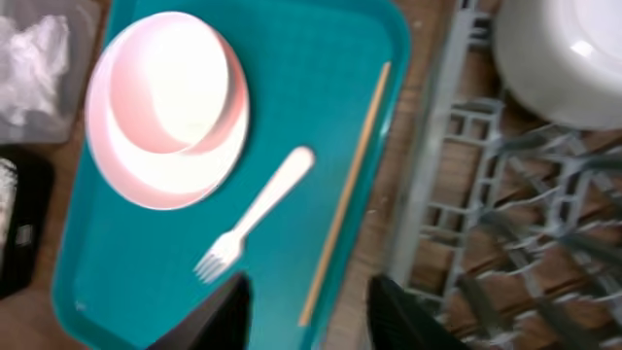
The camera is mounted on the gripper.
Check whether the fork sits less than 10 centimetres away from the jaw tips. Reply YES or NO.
NO.
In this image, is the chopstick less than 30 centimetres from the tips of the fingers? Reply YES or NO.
YES.
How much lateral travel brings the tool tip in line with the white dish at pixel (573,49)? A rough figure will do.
Looks like 13 centimetres right.
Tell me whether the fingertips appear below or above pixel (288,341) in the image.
In the image, the fingertips are above pixel (288,341).
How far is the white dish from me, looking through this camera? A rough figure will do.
Close to 15 centimetres.
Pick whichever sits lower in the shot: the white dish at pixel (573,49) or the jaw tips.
The jaw tips are lower in the shot.
